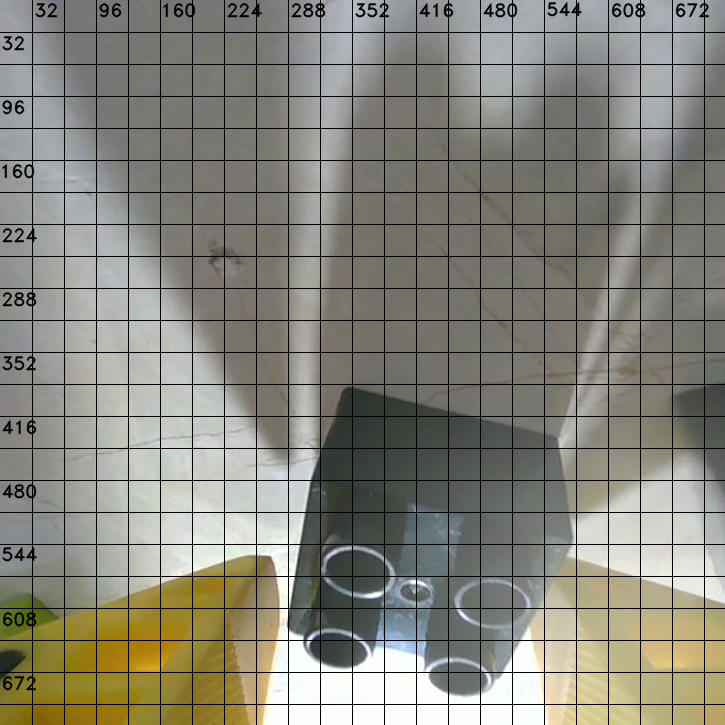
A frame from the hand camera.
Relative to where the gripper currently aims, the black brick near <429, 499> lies 0.003 meters right and 0.027 meters up.
